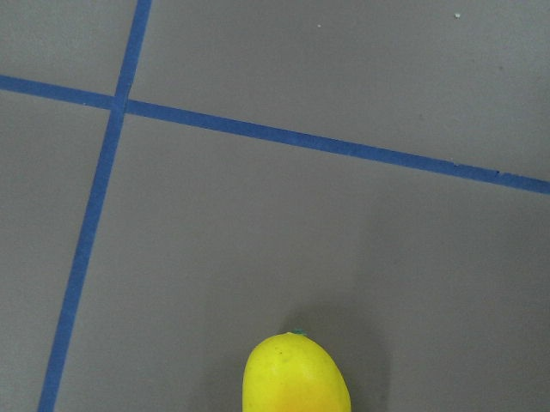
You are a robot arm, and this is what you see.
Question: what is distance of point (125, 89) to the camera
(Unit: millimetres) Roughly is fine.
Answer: It's about 274 millimetres away.

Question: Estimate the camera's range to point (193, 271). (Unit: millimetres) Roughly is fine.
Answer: Point (193, 271) sits about 265 millimetres away.

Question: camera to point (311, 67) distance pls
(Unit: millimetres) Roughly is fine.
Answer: The camera is 282 millimetres from point (311, 67).

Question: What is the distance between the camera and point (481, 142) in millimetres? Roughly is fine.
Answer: I'd say 283 millimetres.

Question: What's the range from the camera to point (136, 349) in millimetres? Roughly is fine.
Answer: Estimated at 258 millimetres.

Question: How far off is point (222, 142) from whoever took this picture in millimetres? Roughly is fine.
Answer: The depth is 274 millimetres.

